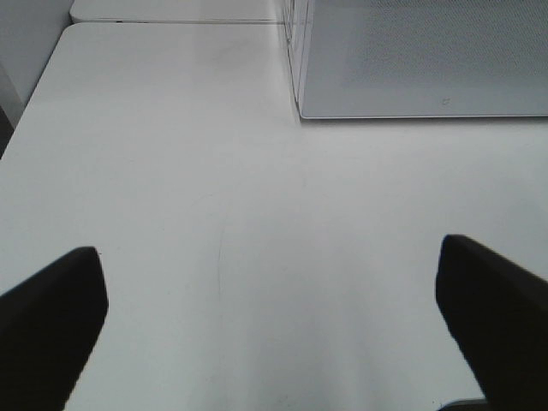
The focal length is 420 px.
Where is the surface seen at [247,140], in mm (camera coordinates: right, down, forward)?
(-32, -58, 532)

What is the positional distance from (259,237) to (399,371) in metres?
0.175

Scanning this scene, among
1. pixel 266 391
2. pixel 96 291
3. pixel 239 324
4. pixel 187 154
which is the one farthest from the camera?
pixel 187 154

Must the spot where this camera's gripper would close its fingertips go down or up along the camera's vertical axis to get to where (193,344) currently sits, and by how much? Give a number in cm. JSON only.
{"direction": "down", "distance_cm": 10.2}

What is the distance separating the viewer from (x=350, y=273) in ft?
1.338

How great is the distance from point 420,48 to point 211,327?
367 mm

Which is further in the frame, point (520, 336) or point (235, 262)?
point (235, 262)

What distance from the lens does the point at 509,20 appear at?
1.483 feet

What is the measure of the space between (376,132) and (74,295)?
48.8 cm

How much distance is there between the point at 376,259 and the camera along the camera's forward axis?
1.376ft

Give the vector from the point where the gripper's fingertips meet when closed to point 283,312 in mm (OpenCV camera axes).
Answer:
(10, 81, 259)

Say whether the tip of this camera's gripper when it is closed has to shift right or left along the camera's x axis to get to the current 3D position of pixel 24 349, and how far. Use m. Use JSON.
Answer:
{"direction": "left", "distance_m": 0.048}

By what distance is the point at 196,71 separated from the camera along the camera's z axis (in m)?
0.632

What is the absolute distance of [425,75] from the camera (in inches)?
19.74

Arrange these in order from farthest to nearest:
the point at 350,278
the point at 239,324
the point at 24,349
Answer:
1. the point at 350,278
2. the point at 239,324
3. the point at 24,349

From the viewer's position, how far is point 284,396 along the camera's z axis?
333mm

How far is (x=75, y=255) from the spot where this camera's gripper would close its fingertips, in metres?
0.053

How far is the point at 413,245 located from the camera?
432 mm

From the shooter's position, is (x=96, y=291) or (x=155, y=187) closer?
(x=96, y=291)

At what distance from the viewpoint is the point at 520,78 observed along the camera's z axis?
509mm

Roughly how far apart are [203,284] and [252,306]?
0.167ft

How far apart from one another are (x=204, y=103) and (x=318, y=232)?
25.8 centimetres

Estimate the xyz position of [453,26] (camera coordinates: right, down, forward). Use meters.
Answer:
(0.193, -0.171, 0.456)

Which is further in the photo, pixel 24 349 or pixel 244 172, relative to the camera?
pixel 244 172

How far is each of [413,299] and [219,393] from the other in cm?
19.1

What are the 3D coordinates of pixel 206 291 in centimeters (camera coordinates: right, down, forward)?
(-6.1, 9.7, 39.2)

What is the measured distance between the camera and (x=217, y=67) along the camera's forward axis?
0.640 meters
